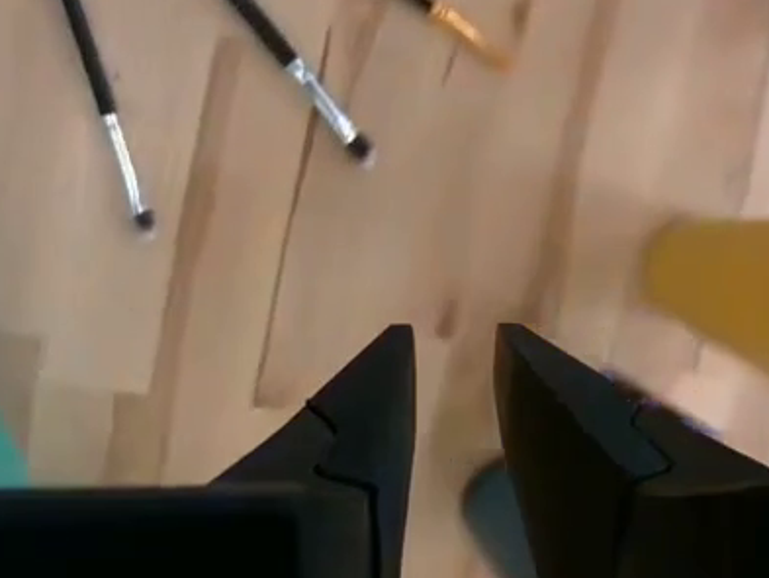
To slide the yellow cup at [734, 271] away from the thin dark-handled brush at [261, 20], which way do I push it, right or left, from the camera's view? Right.
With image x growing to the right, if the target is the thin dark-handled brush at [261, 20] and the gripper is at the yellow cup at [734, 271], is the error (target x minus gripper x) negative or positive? Negative.
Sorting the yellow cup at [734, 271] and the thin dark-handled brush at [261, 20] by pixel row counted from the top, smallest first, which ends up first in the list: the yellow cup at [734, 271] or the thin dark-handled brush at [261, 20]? The thin dark-handled brush.
